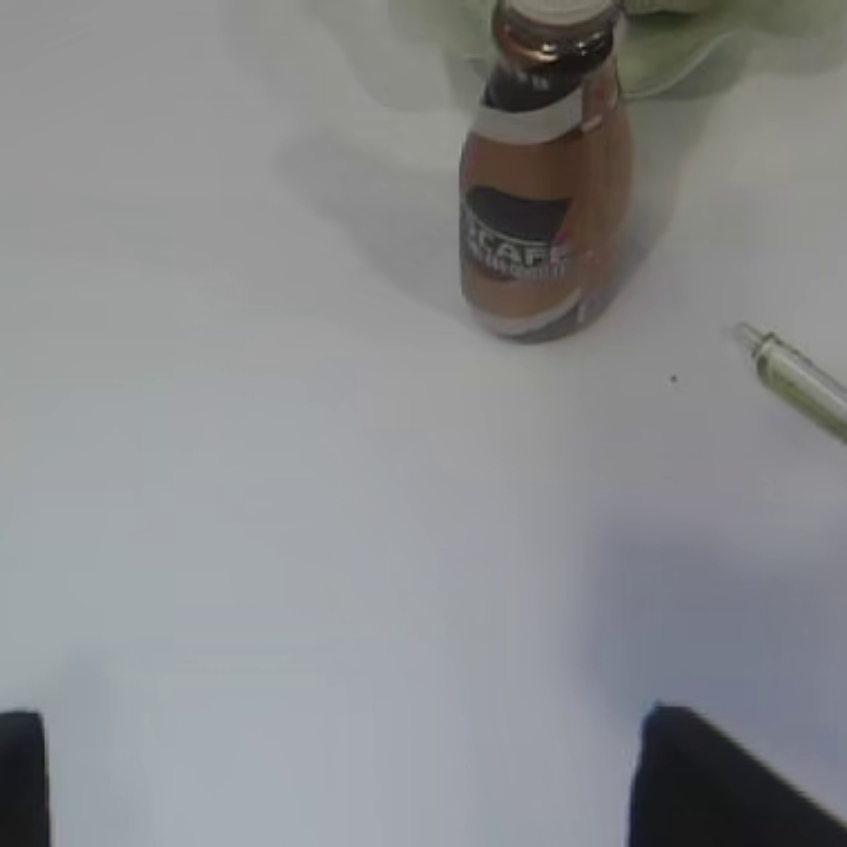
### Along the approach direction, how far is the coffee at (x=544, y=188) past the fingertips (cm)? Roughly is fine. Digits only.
26

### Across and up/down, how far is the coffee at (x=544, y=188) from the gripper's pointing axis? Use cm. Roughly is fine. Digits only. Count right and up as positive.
+7, +4

